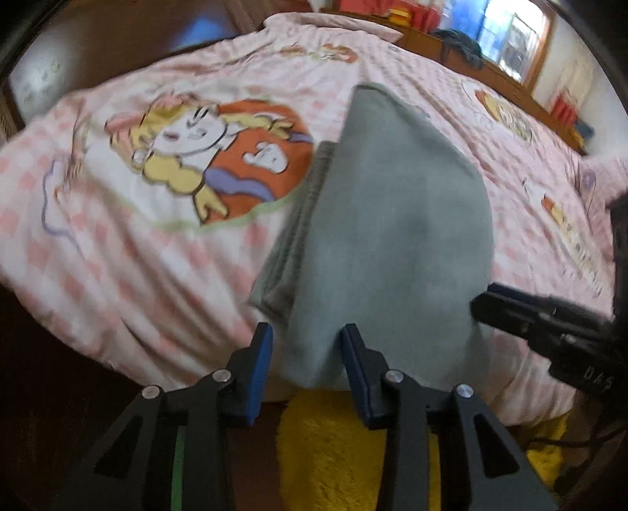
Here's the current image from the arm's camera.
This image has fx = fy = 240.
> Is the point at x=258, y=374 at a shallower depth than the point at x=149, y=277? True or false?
True
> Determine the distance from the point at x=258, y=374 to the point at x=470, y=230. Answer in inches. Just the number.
6.2
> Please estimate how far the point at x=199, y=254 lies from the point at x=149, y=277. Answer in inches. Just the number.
1.7
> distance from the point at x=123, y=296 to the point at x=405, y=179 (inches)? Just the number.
8.5
